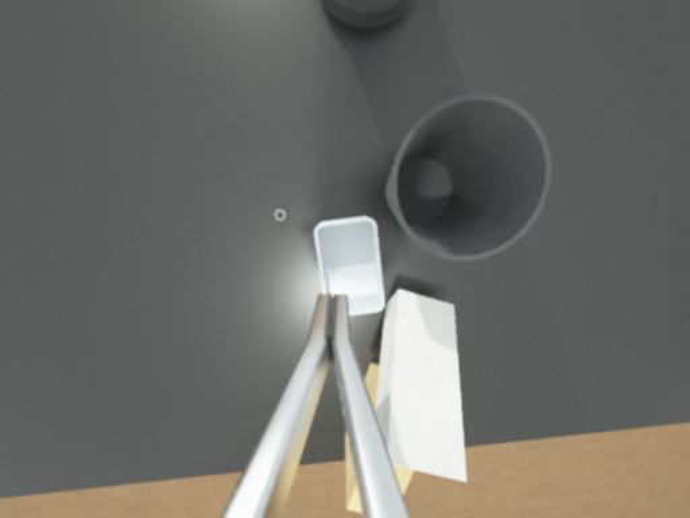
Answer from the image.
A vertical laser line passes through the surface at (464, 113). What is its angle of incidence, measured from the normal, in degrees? 82
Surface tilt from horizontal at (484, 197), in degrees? 82
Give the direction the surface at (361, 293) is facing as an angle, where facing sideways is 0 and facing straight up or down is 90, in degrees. 90
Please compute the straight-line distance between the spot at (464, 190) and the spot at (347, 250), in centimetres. 11.5
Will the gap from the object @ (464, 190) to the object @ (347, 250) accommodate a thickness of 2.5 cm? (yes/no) No
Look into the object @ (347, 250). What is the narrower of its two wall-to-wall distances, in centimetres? 4.9
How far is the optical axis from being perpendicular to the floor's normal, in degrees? 78
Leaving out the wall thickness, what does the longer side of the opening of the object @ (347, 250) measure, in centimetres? 8.2
